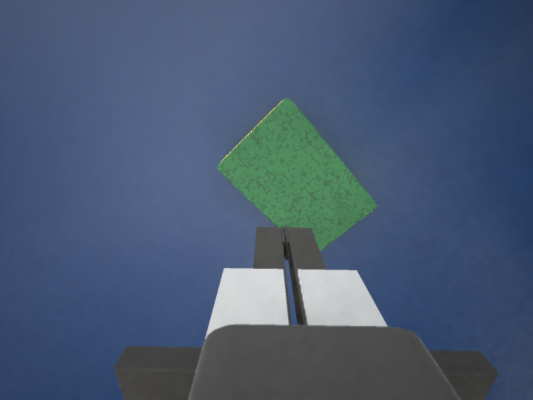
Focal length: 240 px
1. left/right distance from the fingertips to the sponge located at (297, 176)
Right by 1.3 cm.
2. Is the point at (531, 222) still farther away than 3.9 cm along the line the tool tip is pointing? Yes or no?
Yes.
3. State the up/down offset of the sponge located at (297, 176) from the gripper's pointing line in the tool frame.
Up by 1.8 cm.
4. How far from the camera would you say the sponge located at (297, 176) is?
About 17.0 cm.
